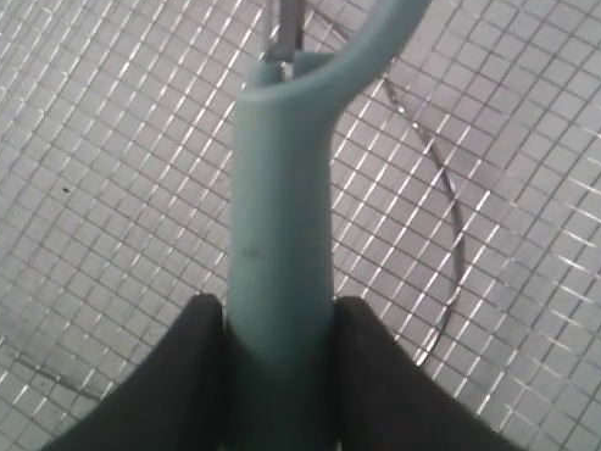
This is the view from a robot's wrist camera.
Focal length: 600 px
The actual distance between the peeler at (282, 184) and the basket at (32, 99) is close to 10.2 centimetres.
The direct distance between pixel (544, 70) and pixel (591, 132) works out to 2.2 centimetres.
The segment joining pixel (10, 174) and pixel (284, 327) has a length of 10.8 centimetres.
